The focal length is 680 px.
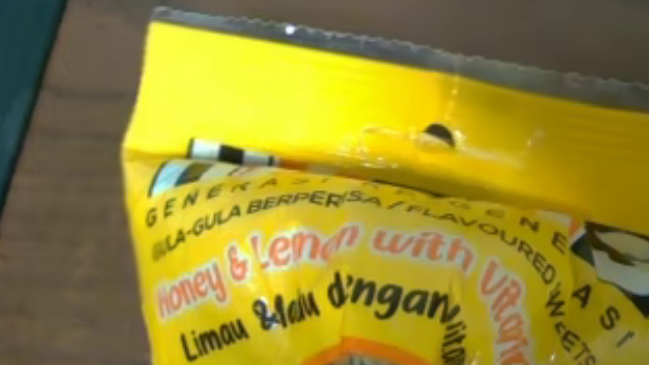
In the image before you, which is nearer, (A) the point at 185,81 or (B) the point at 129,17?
(A) the point at 185,81

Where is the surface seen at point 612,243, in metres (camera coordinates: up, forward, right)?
(-0.009, 0.097, 0.043)

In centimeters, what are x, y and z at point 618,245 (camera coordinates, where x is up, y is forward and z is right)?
(-0.9, 9.7, 4.4)

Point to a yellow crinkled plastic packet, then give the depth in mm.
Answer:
(407,297), 92 mm

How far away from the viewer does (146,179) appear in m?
0.12

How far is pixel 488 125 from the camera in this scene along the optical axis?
0.10 metres

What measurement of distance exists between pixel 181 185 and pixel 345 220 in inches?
1.23

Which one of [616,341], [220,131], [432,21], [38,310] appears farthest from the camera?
[432,21]

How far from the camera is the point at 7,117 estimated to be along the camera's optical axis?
17.6cm

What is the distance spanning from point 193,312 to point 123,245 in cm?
6.4

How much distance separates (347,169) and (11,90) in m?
0.11

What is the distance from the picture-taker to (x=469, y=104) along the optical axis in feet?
0.35

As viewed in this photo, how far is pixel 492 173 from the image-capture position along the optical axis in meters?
0.10

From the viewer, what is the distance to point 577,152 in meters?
0.10

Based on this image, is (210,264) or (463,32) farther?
(463,32)

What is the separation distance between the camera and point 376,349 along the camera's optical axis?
3.57 inches

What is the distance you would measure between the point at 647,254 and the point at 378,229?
4.0 cm

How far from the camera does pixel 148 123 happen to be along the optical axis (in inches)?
4.96
